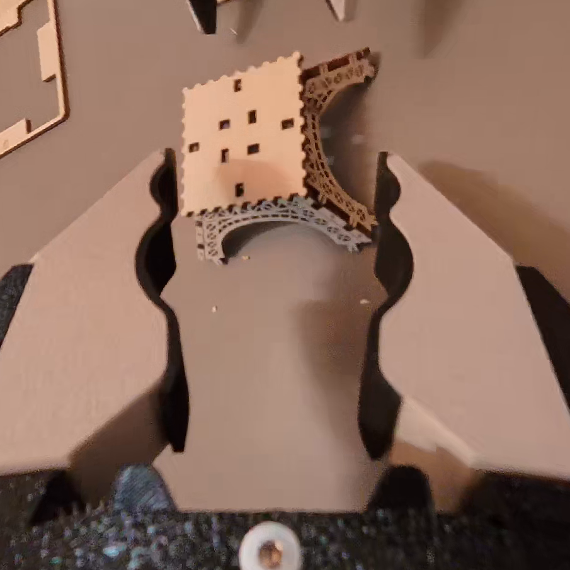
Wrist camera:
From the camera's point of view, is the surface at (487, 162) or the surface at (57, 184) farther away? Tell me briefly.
Looks like the surface at (57, 184).
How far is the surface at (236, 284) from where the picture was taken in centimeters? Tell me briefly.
It's about 19.5 centimetres away.
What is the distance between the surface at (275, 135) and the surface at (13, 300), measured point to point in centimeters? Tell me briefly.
Roughly 9.2 centimetres in a straight line.
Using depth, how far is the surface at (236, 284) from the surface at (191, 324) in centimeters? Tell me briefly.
Close to 2.5 centimetres.
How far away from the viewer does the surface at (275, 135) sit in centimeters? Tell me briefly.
I'd say 15.0 centimetres.
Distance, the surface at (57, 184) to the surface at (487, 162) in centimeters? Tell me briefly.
Around 19.8 centimetres, point to point.
